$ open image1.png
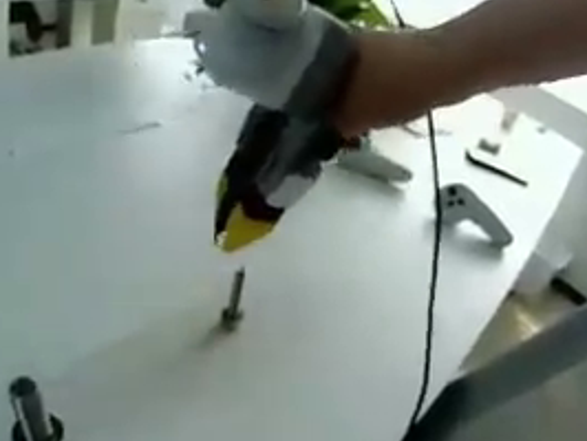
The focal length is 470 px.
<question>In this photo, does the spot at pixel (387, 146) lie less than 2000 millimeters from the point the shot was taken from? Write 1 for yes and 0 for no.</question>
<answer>1</answer>
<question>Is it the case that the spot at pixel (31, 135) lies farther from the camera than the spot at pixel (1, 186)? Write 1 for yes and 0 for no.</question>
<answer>1</answer>
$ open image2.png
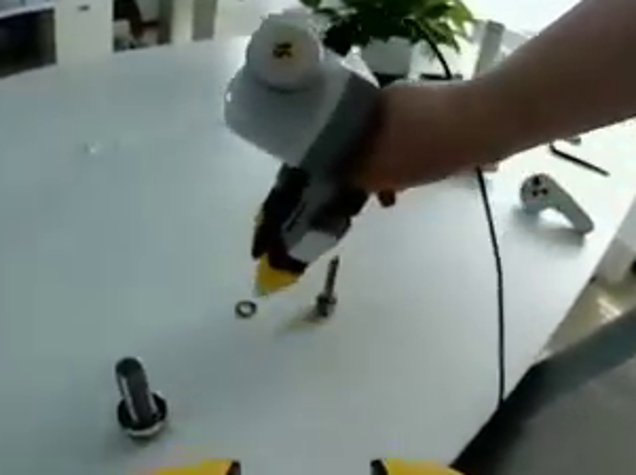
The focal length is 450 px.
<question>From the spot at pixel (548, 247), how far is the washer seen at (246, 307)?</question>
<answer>About 415 millimeters</answer>
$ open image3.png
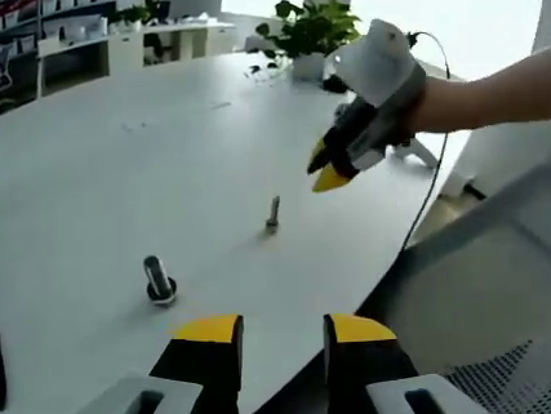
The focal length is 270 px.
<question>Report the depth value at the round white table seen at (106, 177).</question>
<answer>About 422 millimeters</answer>
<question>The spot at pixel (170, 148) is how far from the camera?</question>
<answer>About 512 millimeters</answer>
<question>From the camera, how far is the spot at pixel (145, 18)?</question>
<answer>About 2497 millimeters</answer>
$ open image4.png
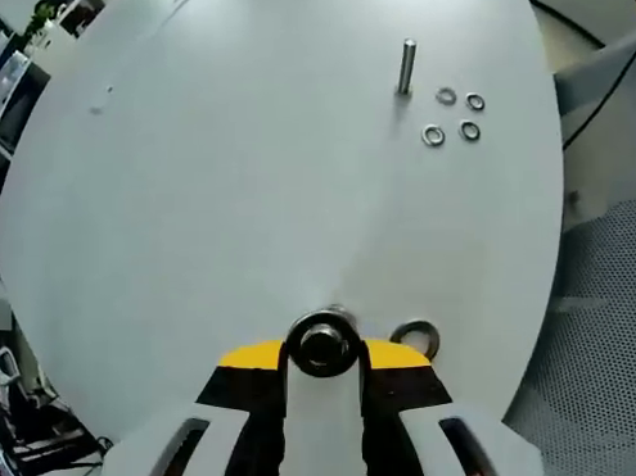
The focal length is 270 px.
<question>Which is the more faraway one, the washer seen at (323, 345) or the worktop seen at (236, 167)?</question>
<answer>The worktop</answer>
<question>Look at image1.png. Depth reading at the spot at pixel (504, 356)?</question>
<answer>About 374 millimeters</answer>
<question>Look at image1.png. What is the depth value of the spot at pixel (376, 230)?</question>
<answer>About 596 millimeters</answer>
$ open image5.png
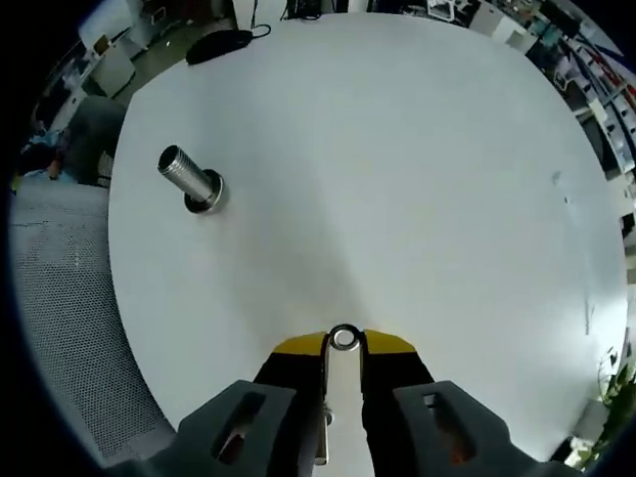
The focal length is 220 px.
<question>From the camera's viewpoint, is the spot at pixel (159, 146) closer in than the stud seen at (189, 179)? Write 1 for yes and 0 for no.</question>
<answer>0</answer>
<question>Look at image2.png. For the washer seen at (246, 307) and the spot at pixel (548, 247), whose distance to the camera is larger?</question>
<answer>The spot at pixel (548, 247)</answer>
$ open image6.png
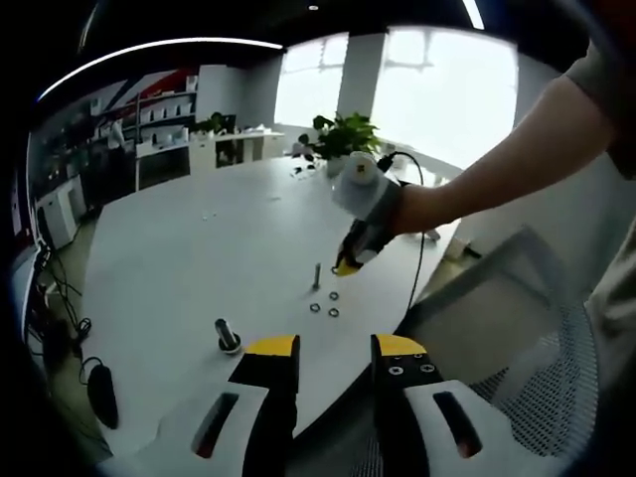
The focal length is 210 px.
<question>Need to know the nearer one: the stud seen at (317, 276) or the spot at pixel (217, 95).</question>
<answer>The stud seen at (317, 276)</answer>
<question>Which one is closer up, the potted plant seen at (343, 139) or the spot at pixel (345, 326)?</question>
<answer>The spot at pixel (345, 326)</answer>
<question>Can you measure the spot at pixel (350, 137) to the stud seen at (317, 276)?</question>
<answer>About 817 millimeters</answer>
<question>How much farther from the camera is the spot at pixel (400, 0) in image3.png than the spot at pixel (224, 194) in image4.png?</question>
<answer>1714 millimeters</answer>
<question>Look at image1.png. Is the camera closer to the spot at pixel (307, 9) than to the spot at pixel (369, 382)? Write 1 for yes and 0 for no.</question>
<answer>1</answer>
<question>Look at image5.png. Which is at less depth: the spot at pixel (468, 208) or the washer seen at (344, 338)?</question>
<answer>The washer seen at (344, 338)</answer>
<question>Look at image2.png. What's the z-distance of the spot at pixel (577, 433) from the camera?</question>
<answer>About 300 millimeters</answer>
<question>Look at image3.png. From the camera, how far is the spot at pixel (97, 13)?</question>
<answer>About 3147 millimeters</answer>
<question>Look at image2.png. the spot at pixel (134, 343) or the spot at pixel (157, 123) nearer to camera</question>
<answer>The spot at pixel (134, 343)</answer>
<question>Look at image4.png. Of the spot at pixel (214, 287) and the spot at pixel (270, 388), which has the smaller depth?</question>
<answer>The spot at pixel (270, 388)</answer>
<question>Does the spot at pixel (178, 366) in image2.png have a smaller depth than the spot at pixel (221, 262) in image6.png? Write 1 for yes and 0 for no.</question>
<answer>1</answer>
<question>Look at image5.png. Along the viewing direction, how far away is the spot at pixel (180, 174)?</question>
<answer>About 109 millimeters</answer>
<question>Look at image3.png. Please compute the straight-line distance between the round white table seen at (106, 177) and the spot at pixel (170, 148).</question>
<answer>About 145 millimeters</answer>
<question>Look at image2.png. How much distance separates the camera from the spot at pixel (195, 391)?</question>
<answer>About 308 millimeters</answer>
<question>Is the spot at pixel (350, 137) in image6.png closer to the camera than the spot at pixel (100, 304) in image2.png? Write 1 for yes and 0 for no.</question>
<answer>0</answer>
